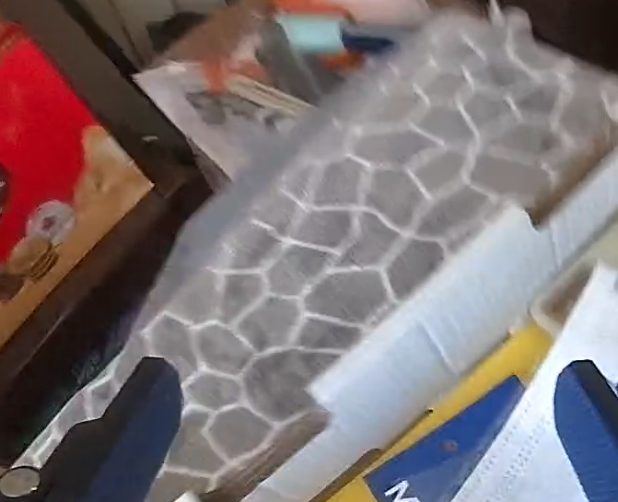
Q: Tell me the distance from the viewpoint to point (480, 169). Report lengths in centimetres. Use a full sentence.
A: In this image, the depth of point (480, 169) is roughly 27.1 cm.
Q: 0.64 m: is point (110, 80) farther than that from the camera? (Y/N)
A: Y
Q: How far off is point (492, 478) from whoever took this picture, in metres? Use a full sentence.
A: The camera is separated from point (492, 478) by 0.182 m.
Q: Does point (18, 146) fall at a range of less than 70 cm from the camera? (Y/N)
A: Y
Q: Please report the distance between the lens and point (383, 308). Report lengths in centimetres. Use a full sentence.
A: Point (383, 308) sits 25.2 cm from the camera.
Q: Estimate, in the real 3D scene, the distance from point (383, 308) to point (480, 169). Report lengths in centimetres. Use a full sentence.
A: From point (383, 308) to point (480, 169) it is 8.6 cm.
